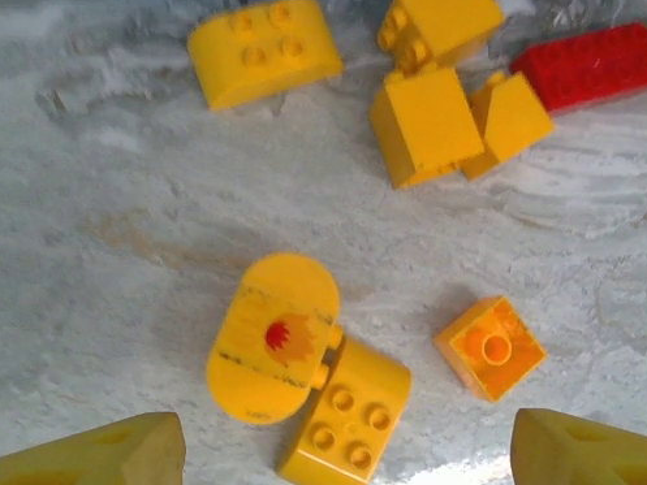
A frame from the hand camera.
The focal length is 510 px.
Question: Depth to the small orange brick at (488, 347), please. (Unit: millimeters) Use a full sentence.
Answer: The depth of the small orange brick at (488, 347) is 214 mm.

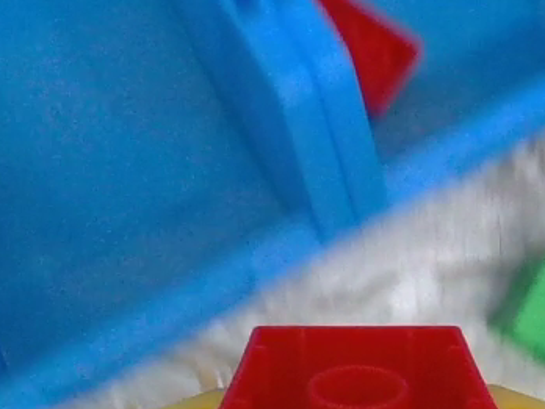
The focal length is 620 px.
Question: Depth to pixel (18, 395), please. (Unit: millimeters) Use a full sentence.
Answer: The depth of pixel (18, 395) is 200 mm.

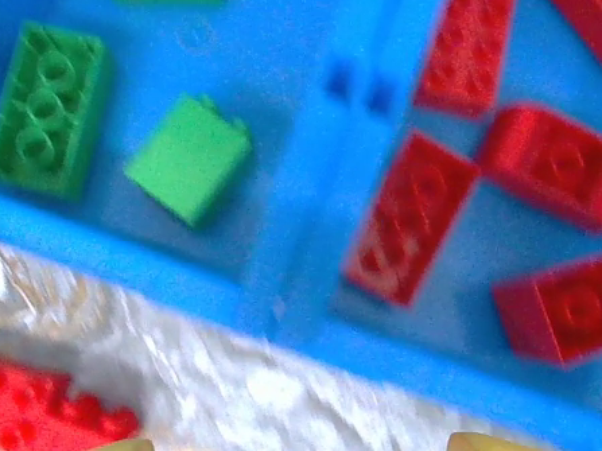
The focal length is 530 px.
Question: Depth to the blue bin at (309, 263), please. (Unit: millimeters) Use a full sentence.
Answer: The depth of the blue bin at (309, 263) is 132 mm.

